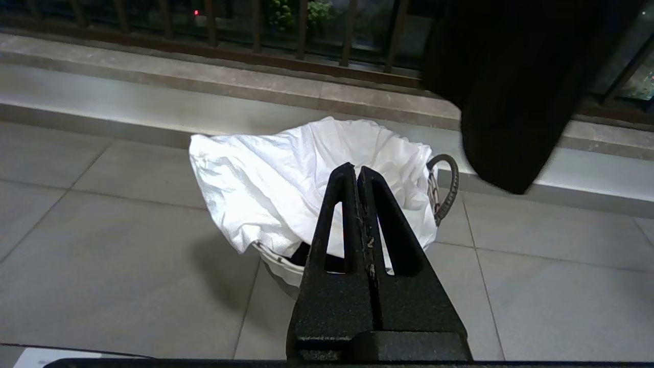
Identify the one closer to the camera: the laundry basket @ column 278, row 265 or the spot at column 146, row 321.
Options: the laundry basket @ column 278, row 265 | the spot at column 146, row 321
the laundry basket @ column 278, row 265
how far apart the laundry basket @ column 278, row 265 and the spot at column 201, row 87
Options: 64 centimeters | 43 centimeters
64 centimeters
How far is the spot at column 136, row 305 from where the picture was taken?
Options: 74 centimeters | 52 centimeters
74 centimeters
